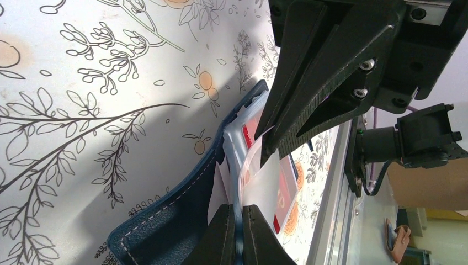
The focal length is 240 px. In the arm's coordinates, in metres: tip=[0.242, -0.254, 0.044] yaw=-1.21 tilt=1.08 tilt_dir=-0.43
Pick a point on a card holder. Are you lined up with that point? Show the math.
Card holder: pixel (166, 232)
Where the gripper would land if it went straight down: (192, 214)
Offset right in the image ≈ -0.013 m
Offset up in the image ≈ -0.007 m
Image right, in the arm's axes = (cos(yaw), sin(yaw)) = (cos(-1.21), sin(-1.21)) = (0.353, -0.936)
Image up, in the arm's axes = (-sin(yaw), cos(yaw)) = (0.936, 0.353)
Move = offset right * image right + offset up * image up = -0.013 * (0.353, -0.936) + (-0.007) * (0.936, 0.353) = (-0.011, 0.010) m
New position = tip + move = (0.242, -0.254) + (-0.011, 0.010) = (0.231, -0.244) m
Length of the move = sqrt((-0.011)^2 + 0.010^2) = 0.015 m
Lined up (within 0.02 m)? 0.015 < 0.02, so yes
